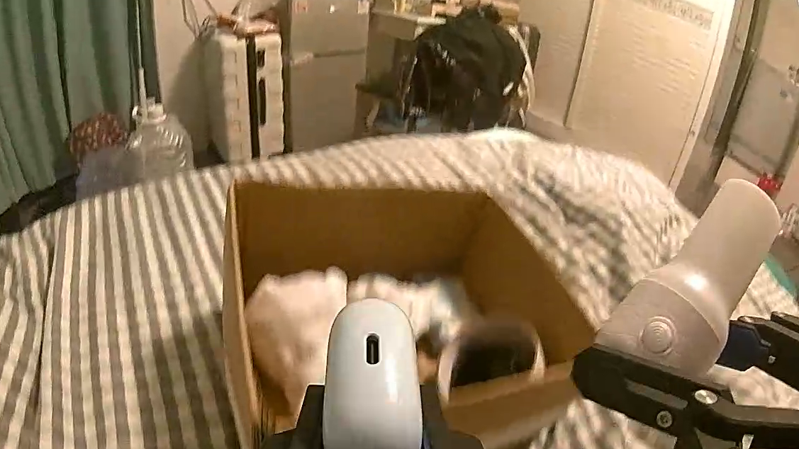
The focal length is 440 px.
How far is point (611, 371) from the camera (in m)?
0.122
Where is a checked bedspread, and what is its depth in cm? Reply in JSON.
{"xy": [30, 370], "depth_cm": 25.3}
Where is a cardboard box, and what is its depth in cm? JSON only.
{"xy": [527, 257], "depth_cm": 32.0}
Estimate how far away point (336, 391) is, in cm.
9.1
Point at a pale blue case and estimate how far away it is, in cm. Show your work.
Position in the image: (373, 391)
Edge pixels: (323, 405), (420, 405)
Size in the image = 420 - 323 = 97 px
Real size: about 2.1 cm
Depth = focal length * real size / size in the image = 440 * 2.1 / 97 = 9.5 cm
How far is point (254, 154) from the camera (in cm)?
187.1
